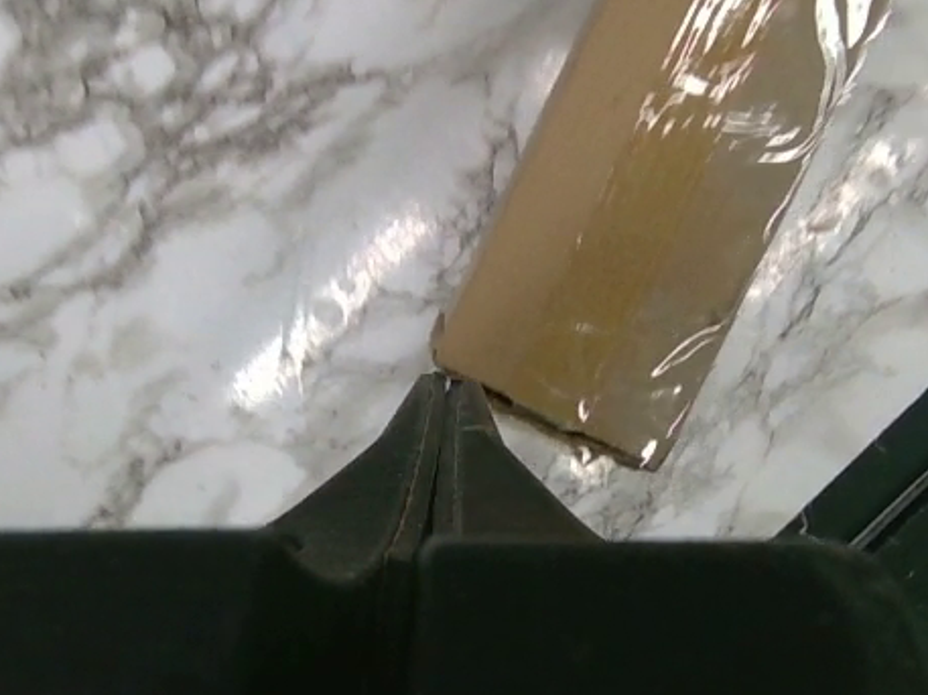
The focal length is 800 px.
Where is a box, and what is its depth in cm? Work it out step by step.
Location: (742, 9)
Edges: (588, 26), (817, 136)
Span in pixels = √((817 - 588)² + (136 - 26)²) = 254 px
Real span ≈ 5.8 cm
Distance = focal length × real span / span in pixels = 800 × 5.8 / 254 = 18.3 cm
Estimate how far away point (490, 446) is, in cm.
10.6
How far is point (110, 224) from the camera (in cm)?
36.6
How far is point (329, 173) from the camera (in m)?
0.367
